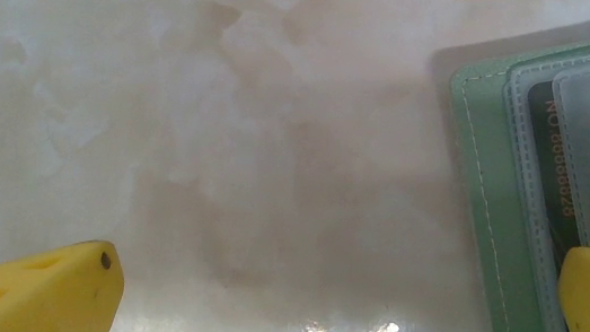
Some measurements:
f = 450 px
sideways offset of the pocketed card at (547, 171) from fingertips - 5 centimetres right
Own-frame vertical fingertip shift toward the pocketed card at (547, 171) - Up
